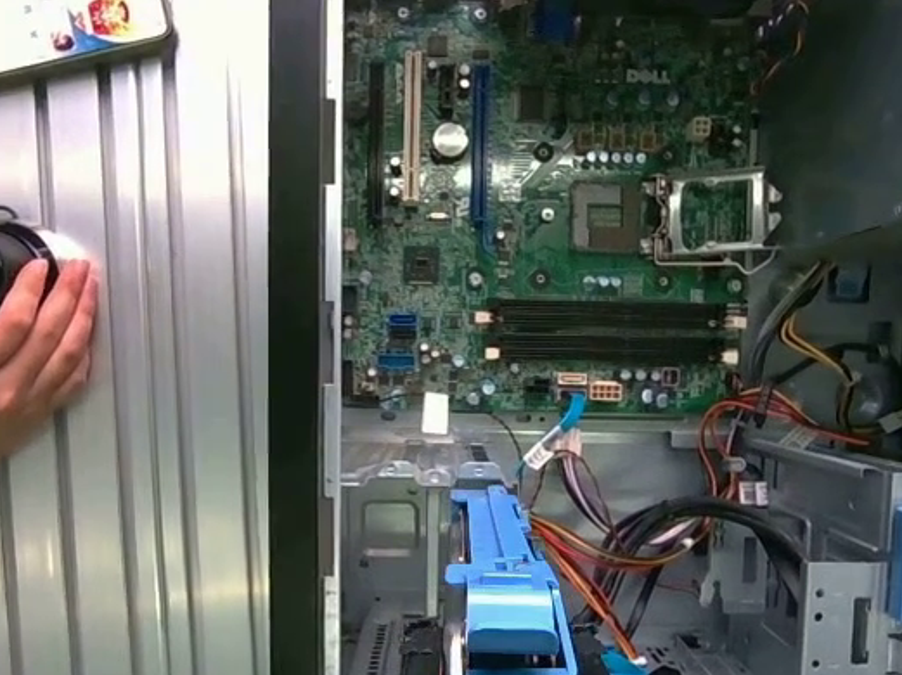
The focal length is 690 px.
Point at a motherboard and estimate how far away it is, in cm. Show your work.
Pixel: (515, 146)
Opposite edges: (542, 409), (551, 25)
Size in pixels = √((551 − 542)² + (409 − 25)²) = 384 px
Physical size ≈ 22.7 cm
Distance from the camera = focal length × physical size / size in pixels = 690 × 22.7 / 384 = 40.8 cm
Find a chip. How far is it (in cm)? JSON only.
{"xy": [419, 258], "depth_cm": 41.2}
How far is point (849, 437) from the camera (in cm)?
37.9
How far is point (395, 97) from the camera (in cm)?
40.4
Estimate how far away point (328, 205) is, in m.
0.263
